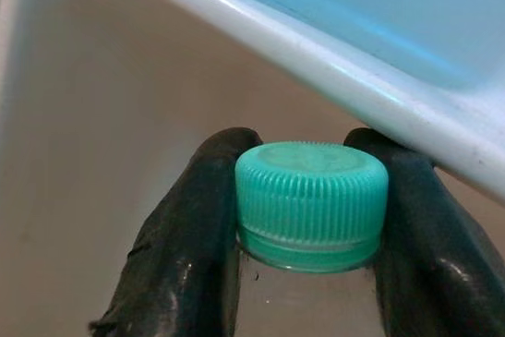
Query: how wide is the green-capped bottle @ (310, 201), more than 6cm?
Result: No.
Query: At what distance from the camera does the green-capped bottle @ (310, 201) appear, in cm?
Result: About 6cm.
